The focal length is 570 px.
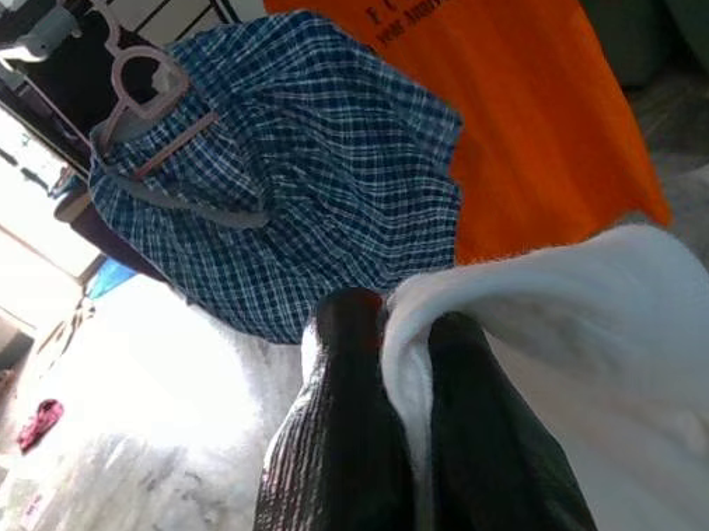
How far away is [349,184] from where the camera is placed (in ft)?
2.185

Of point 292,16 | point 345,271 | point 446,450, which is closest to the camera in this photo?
point 446,450

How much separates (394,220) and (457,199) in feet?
0.275

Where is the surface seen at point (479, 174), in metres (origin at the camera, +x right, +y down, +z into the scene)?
(0.187, -0.135, 0.855)

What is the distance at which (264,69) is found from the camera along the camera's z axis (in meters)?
0.610

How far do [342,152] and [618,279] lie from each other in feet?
1.864

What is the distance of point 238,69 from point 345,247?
237mm

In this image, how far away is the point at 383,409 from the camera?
0.208 ft

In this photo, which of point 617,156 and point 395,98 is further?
point 617,156

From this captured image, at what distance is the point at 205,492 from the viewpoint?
4.147ft

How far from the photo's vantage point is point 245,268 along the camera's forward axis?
0.736 meters

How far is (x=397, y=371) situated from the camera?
6.6 centimetres

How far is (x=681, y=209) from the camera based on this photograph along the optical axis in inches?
38.89

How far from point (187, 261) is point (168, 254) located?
0.084 ft

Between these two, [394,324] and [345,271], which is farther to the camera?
[345,271]

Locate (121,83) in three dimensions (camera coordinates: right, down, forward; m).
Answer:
(-0.264, -0.205, 0.649)

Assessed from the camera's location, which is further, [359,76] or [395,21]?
[395,21]

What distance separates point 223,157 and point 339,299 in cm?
63.6

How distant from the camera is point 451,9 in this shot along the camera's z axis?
74.1 centimetres

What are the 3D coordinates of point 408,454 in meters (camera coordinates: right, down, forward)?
(0.006, 0.021, 0.063)

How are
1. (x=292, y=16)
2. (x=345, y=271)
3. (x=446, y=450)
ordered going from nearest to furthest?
1. (x=446, y=450)
2. (x=292, y=16)
3. (x=345, y=271)

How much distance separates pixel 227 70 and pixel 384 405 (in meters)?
0.611

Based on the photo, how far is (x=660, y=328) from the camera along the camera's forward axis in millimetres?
98
